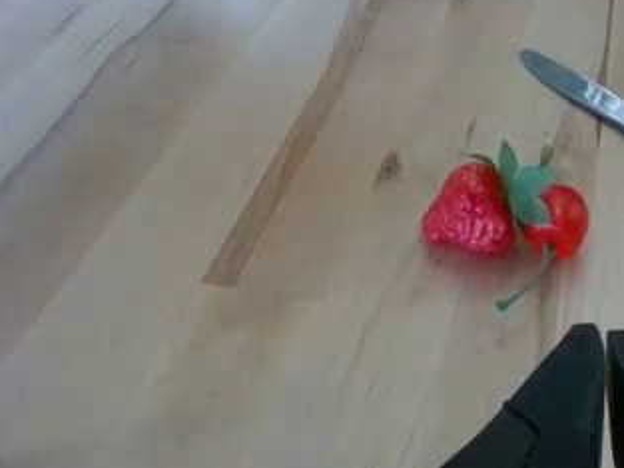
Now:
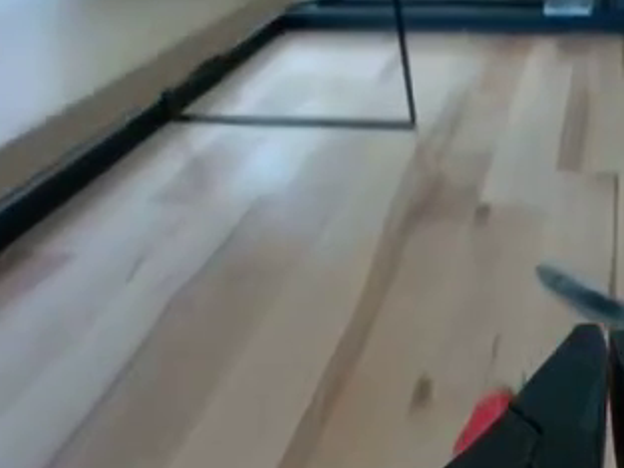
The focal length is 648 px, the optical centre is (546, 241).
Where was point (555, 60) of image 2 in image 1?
out of view
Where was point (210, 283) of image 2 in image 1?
[152, 44]
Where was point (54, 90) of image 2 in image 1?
out of view
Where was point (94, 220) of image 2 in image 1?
out of view
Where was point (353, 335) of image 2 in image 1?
[315, 106]
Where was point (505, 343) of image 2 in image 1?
[482, 125]
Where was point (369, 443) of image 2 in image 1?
[331, 211]
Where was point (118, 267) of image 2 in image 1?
[44, 20]
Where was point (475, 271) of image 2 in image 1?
[452, 52]
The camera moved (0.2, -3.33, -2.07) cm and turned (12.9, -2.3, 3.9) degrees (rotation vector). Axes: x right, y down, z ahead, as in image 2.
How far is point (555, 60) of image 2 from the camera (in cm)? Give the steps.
Same point in image 1: out of view, so can't triangulate
Depth ~ 60.7 cm
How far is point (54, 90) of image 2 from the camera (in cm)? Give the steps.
Same point in image 1: out of view, so can't triangulate
Depth ~ 19.1 cm
